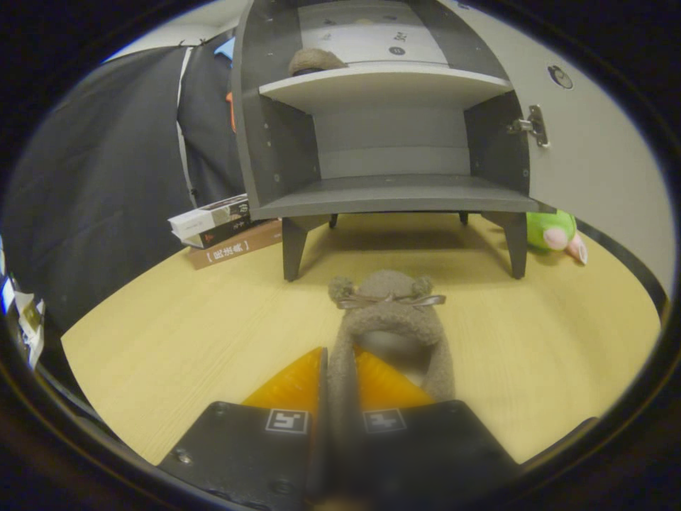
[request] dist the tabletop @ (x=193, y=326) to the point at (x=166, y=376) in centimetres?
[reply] 9.4 centimetres
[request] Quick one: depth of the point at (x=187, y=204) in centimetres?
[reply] 81.0 centimetres
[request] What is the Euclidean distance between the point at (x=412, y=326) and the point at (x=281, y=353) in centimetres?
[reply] 13.8 centimetres
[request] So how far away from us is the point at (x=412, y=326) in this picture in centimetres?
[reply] 13.6 centimetres
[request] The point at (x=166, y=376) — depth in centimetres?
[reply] 16.5 centimetres
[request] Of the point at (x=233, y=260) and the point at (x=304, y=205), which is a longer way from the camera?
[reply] the point at (x=233, y=260)
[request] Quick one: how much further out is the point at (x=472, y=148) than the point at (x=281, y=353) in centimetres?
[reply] 16.3 centimetres
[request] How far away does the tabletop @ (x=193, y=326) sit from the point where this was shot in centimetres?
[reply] 24.8 centimetres
